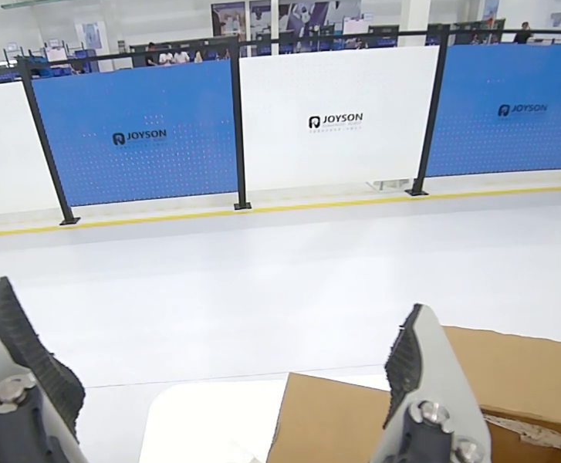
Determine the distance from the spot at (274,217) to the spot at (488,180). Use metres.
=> My estimate is 1.945 m.
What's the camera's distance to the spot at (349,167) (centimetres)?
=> 304.2 cm or so.
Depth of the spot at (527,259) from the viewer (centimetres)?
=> 228.8 cm or so.
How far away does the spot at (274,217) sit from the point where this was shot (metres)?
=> The depth is 2.785 m.
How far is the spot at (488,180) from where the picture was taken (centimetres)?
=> Roughly 346.7 cm from the viewpoint.
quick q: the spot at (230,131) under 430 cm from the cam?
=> Yes
